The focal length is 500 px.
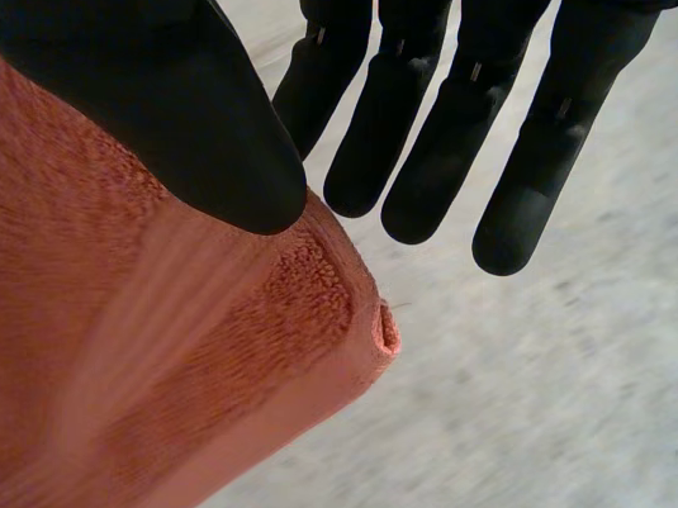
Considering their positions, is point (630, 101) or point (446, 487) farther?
point (630, 101)

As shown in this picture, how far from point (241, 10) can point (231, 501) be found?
0.594 metres

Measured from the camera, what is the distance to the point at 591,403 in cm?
54.0

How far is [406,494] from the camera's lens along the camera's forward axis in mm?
514

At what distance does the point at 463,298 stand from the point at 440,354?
0.068 m

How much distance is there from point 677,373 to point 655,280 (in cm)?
10.6

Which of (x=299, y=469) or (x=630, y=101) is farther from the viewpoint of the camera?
(x=630, y=101)

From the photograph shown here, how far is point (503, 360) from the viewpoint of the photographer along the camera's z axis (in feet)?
1.793

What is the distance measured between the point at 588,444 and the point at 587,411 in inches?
1.36

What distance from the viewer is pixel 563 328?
55.6 cm

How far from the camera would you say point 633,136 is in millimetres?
612

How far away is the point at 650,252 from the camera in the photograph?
57.8cm

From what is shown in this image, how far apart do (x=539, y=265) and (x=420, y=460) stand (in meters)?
0.264

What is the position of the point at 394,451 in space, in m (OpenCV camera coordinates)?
(0.059, 0.208, 0.522)

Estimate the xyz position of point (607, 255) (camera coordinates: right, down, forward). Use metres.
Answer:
(0.314, 0.001, 0.576)

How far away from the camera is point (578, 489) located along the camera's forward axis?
0.522 m

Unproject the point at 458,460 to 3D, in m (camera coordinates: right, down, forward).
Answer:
(0.126, 0.219, 0.523)

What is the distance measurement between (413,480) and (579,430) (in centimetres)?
19.0

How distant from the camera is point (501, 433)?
53.0cm

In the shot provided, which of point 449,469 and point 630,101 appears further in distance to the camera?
point 630,101

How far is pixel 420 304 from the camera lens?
0.556 meters
